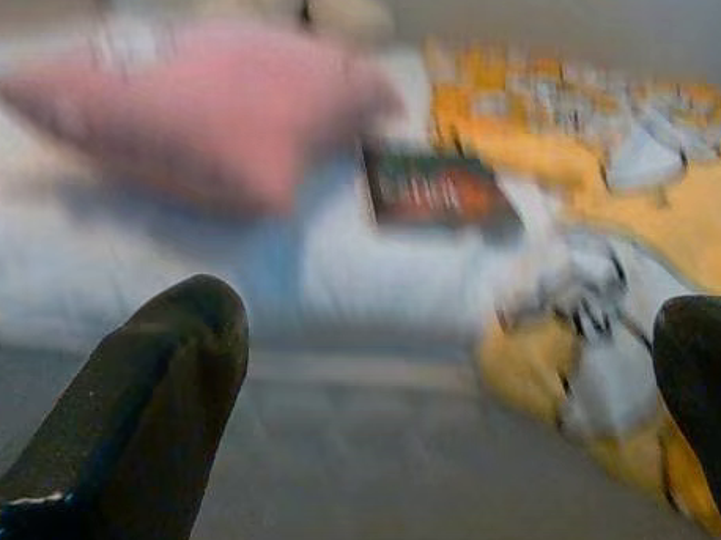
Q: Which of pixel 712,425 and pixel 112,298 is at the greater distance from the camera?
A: Out of pixel 712,425 and pixel 112,298, the one further from the camera is pixel 112,298.
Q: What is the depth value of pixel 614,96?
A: The distance from the camera to pixel 614,96 is 1275 millimeters.
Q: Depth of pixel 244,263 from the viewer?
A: Pixel 244,263 has a depth from the camera of 552 millimeters.
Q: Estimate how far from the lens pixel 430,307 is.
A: As far as I can tell, pixel 430,307 is 550 millimeters from the camera.
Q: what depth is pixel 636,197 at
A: From the lens, pixel 636,197 is about 631 millimeters away.
